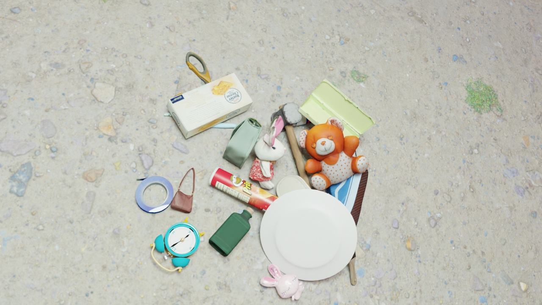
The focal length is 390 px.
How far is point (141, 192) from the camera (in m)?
0.967
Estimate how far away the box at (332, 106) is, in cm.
107.8
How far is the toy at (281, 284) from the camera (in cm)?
97.2
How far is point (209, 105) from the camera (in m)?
1.033
